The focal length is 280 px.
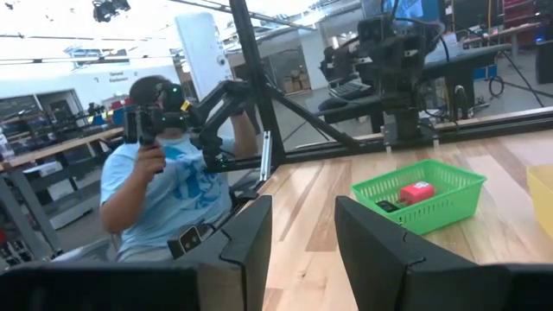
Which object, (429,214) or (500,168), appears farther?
(500,168)

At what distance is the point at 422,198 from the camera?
1.379ft

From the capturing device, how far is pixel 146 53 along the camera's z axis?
421.4 cm

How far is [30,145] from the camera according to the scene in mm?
2864

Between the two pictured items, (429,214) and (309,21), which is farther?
(309,21)

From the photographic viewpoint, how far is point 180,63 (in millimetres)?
4377

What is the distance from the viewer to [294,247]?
0.43 metres

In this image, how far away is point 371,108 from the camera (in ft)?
3.69

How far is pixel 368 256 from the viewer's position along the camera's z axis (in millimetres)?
77

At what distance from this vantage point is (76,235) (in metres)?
2.98

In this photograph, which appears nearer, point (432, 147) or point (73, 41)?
point (432, 147)

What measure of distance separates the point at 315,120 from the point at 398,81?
0.23 m

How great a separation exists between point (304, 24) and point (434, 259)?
14.203 ft

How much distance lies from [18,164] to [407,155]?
294.1 centimetres

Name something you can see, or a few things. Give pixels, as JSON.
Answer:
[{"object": "person", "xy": [165, 182]}]

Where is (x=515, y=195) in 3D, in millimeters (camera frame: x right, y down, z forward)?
(351, 57, 412)

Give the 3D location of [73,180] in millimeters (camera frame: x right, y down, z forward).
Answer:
(-2422, 269, 3279)

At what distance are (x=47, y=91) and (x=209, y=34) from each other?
8.030ft
